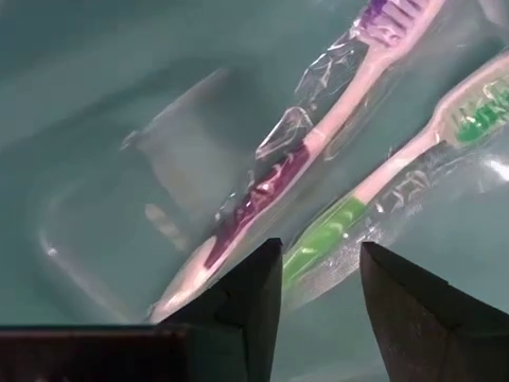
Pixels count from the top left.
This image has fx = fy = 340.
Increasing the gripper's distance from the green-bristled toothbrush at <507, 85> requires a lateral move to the left.
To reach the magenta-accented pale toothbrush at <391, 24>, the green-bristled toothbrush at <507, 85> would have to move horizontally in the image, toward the left.
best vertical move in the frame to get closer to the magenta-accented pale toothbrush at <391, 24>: up
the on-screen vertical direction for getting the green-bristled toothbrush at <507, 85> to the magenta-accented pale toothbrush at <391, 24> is up
